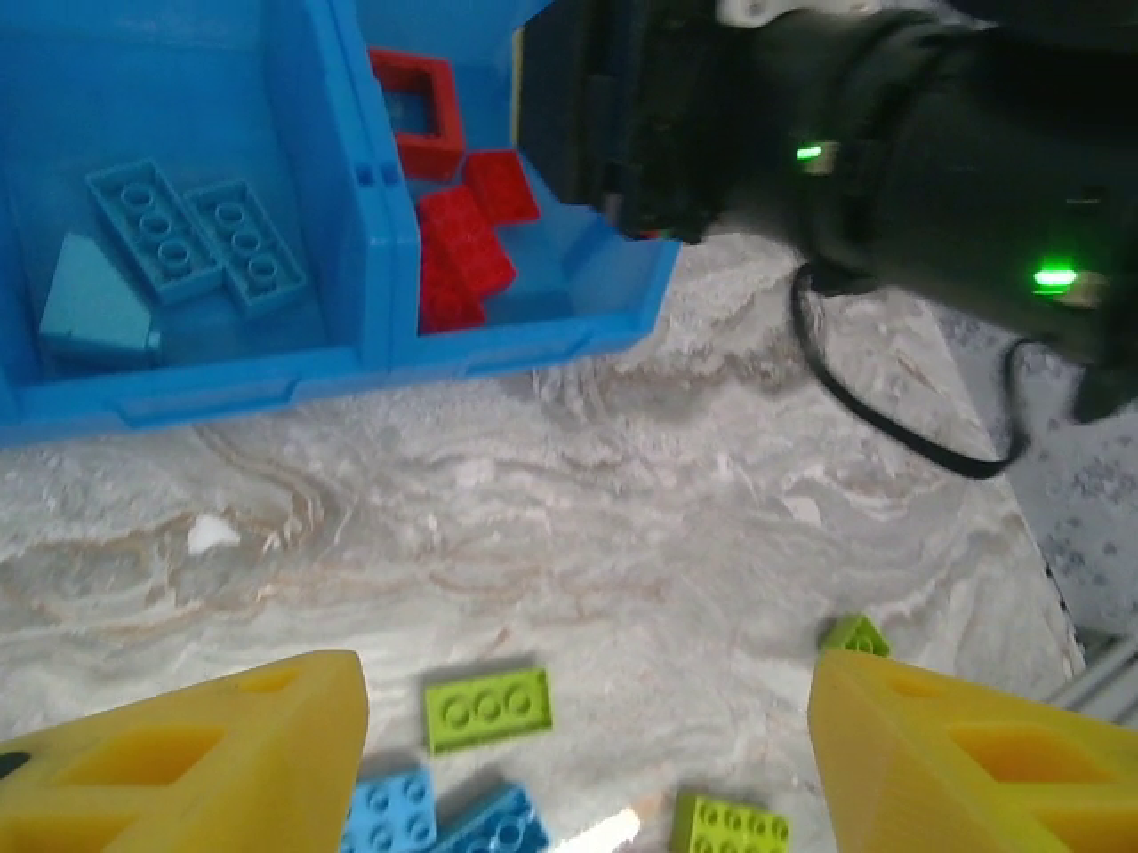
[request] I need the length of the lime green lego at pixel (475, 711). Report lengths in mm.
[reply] 63
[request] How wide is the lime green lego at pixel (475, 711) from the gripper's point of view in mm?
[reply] 31
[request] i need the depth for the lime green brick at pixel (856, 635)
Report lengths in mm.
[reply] 447
